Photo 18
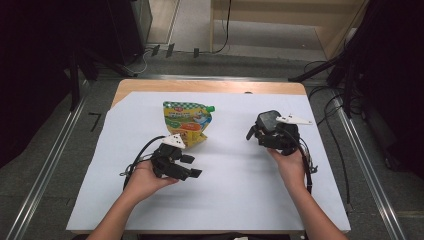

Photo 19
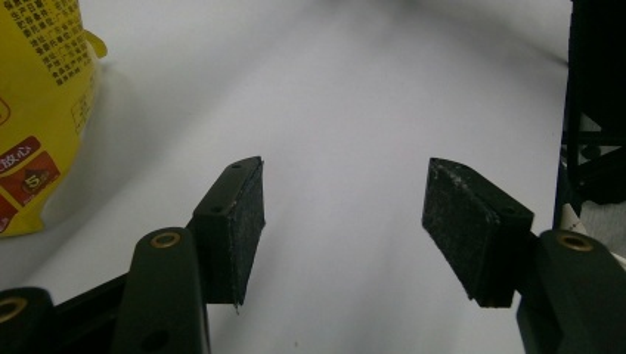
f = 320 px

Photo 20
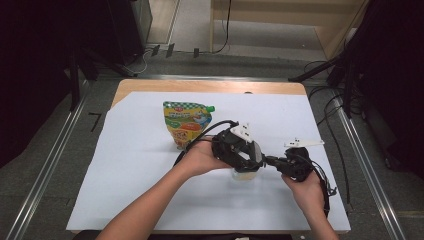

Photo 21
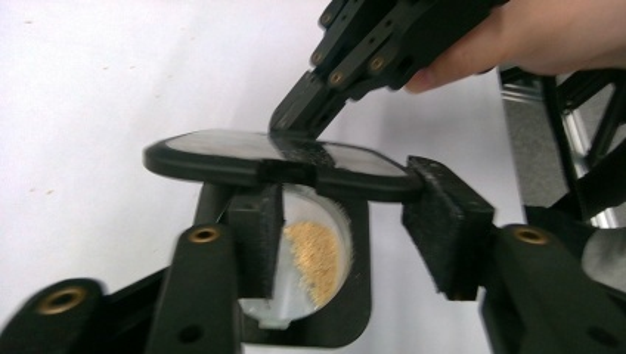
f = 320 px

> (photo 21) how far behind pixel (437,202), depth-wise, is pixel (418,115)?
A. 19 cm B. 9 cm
A
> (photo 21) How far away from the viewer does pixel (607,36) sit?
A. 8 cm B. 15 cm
B
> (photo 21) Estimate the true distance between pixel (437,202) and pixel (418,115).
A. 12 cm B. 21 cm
B
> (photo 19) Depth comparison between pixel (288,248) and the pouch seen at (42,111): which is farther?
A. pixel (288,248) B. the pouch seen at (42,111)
A
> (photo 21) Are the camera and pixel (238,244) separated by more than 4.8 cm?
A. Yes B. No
A
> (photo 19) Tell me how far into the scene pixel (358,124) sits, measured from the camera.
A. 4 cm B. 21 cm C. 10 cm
B
